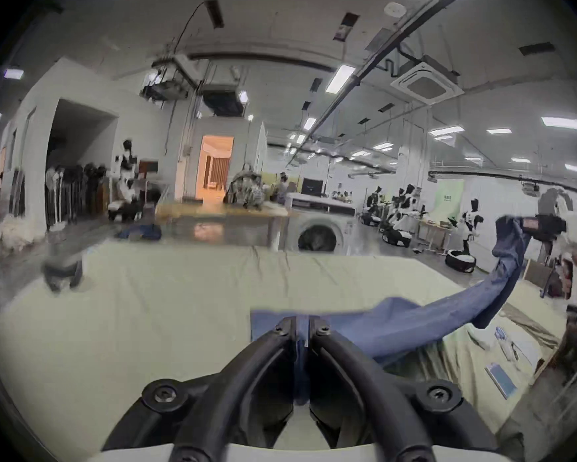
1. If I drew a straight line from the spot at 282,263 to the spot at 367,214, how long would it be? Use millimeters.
~6714 millimeters
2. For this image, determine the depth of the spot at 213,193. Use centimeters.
~634.5 centimeters
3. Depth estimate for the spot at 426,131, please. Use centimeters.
~527.1 centimeters
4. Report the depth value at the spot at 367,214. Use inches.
~267.8 inches
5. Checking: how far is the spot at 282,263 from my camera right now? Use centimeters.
~86.7 centimeters
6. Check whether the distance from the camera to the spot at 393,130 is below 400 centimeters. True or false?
false
